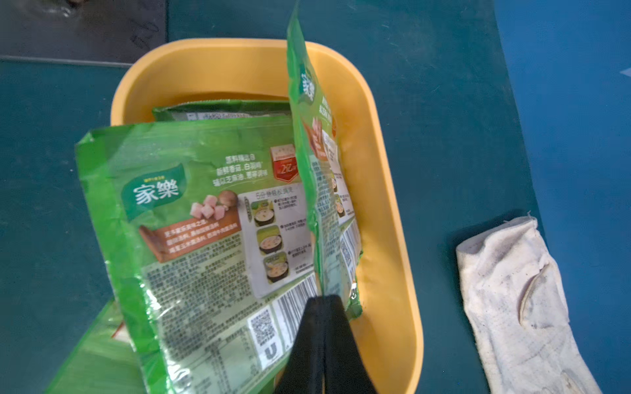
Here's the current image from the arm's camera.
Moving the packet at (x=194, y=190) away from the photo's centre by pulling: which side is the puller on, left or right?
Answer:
left
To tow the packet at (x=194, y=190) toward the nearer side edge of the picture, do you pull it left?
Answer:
yes
